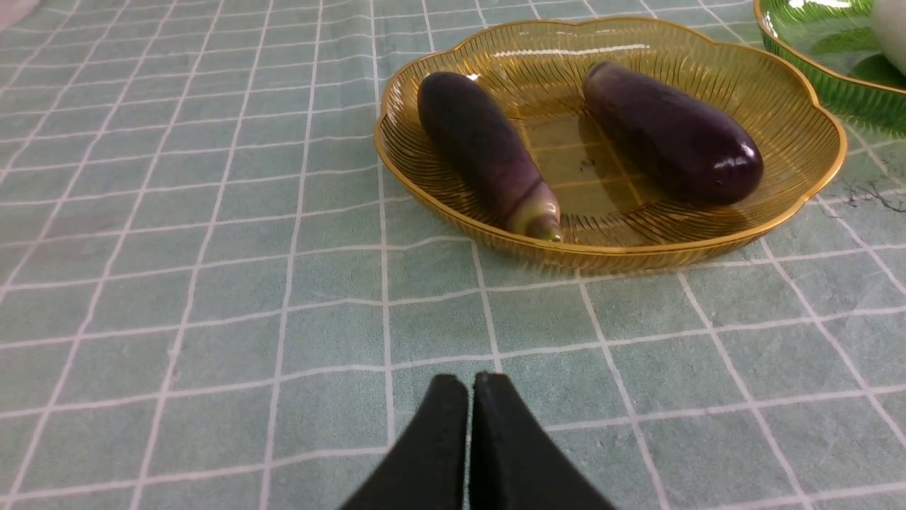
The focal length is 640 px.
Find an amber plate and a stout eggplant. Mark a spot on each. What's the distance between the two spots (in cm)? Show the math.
Amber plate: at (637, 231), depth ≈ 33.5 cm
Stout eggplant: at (470, 129), depth ≈ 35.3 cm
Gap across the image ≈ 10.4 cm
Depth gap = 35.3 − 33.5 = 1.8 cm
Distance = √(gap across the image² + depth gap²) = √(10.4² + 1.8²) = 10.6 cm
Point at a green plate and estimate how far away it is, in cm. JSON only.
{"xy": [816, 34], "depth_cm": 48.2}
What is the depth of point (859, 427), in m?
0.245
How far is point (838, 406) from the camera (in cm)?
25.2
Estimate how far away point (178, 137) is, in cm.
43.3
